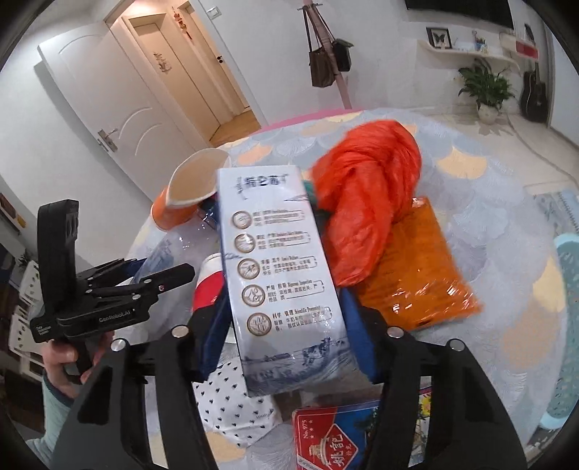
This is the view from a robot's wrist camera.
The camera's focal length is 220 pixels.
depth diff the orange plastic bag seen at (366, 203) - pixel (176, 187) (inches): -2.7
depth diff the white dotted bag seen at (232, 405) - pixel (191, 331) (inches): 1.6
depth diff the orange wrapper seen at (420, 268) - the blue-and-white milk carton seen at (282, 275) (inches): 0.9
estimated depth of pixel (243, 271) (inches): 4.0
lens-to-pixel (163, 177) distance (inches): 60.1
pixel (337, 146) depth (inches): 5.7
